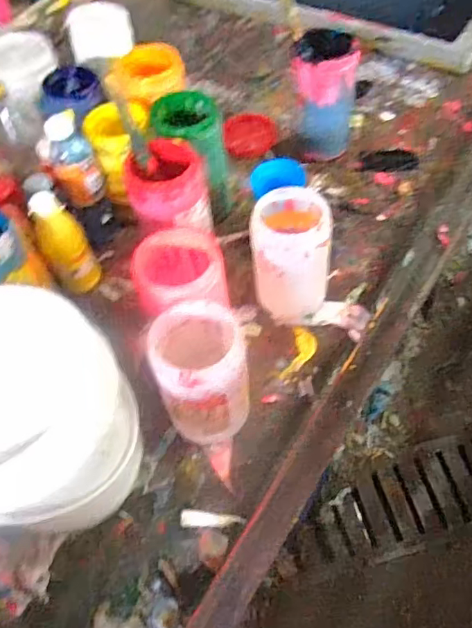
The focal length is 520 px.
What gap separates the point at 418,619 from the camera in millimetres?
1315

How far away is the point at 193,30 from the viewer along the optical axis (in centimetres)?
115.2

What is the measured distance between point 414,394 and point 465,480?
30.7cm

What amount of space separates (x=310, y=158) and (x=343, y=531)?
1043 mm

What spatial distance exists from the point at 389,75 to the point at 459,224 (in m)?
1.18

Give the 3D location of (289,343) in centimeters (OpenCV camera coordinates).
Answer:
(7.1, 3.9, 67.7)

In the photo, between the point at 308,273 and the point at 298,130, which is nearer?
the point at 308,273

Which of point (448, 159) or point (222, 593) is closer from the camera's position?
point (222, 593)

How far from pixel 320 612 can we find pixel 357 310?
100.7 cm

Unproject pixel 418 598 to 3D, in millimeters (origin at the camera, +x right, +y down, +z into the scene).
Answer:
(501, 782, 1337)

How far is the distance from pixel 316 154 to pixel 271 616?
1.17 metres

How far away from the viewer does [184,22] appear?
1163 mm

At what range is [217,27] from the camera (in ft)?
3.86

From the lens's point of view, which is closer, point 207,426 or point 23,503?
point 23,503

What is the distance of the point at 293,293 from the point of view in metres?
0.65

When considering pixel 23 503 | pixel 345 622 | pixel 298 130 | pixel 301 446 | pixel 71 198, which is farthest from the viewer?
pixel 345 622

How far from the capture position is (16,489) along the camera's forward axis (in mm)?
438

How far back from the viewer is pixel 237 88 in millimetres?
1029

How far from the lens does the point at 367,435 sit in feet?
5.09

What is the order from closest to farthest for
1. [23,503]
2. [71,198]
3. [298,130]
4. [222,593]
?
1. [23,503]
2. [222,593]
3. [71,198]
4. [298,130]

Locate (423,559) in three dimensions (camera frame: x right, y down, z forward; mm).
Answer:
(528, 691, 1376)

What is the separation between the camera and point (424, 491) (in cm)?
145.5

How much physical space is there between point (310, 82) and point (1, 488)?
2.171 ft
